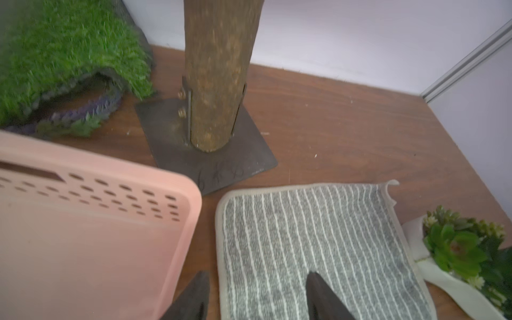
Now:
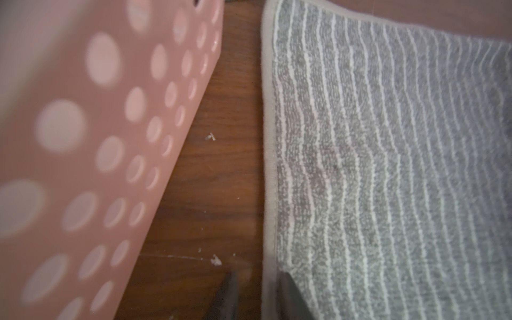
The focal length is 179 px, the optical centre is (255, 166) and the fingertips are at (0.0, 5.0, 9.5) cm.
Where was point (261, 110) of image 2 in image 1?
[217, 282]
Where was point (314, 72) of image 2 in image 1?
[252, 239]
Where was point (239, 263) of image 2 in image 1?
out of view
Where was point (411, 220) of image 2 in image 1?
out of view
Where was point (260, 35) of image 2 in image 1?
[214, 227]
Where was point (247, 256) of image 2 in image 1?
out of view
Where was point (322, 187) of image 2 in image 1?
out of view
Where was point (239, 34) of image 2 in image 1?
[202, 221]
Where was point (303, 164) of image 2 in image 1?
[249, 316]
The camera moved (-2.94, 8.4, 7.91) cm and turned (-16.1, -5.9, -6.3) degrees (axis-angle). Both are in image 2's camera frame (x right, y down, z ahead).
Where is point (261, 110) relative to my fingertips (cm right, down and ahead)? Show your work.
Match in image 1: (217, 282)
Lens distortion: small, but non-square pixels can throw off triangulation
Depth ≈ 12.6 cm
Right of the camera ≈ 0.4 cm
Down from the camera ≈ -3.7 cm
Offset = (right, down, depth) − fingertips = (0.4, -3.7, 12.6) − (0.0, 5.0, 9.5) = (0.4, -8.7, 3.1) cm
Between the fingers? no
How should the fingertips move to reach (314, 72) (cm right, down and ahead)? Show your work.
Match in image 1: (252, 239)
Lens distortion: small, but non-square pixels can throw off triangulation
Depth ≈ 12.6 cm
Right of the camera ≈ 4.1 cm
Down from the camera ≈ -6.2 cm
Offset = (right, down, depth) − fingertips = (4.1, -6.2, 12.6) − (0.0, 5.0, 9.5) = (4.1, -11.2, 3.1) cm
Between the fingers? no
